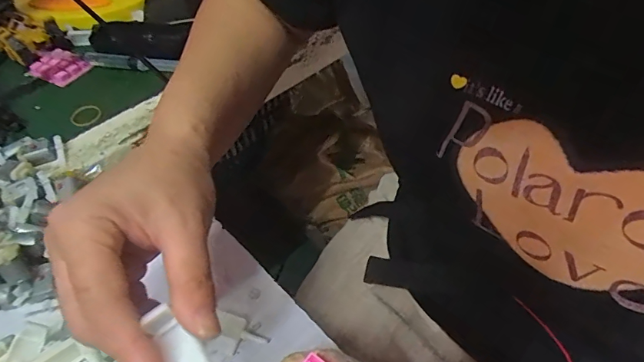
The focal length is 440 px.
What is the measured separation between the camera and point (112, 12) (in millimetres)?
556

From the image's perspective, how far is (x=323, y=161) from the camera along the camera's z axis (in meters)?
0.924

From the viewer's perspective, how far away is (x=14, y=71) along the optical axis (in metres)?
0.507

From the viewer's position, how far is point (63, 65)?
19.83 inches

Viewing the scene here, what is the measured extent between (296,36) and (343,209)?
66.0 centimetres

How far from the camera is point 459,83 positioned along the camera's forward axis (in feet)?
0.696

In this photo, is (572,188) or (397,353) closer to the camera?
(572,188)

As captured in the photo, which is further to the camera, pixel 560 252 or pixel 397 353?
pixel 397 353

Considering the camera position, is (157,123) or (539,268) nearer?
(539,268)

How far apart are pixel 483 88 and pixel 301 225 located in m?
0.827

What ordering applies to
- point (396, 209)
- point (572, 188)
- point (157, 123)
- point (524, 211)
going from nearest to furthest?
point (572, 188) → point (524, 211) → point (157, 123) → point (396, 209)

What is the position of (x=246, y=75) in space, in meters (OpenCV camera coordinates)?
(-0.057, -0.079, 0.329)

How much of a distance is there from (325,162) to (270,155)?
11.7cm

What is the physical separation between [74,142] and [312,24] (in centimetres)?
24.9

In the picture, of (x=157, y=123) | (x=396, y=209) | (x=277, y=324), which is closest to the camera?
(x=157, y=123)

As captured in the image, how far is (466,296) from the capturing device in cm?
35.6

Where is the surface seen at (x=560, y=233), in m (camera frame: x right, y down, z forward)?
(0.108, 0.024, 0.198)

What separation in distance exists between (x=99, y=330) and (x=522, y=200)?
0.197 m

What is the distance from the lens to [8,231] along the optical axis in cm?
33.3

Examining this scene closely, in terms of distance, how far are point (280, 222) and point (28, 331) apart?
2.269 feet

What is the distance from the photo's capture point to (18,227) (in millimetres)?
338

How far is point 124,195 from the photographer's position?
21.1cm

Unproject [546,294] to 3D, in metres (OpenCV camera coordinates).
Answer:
(0.187, 0.095, 0.367)
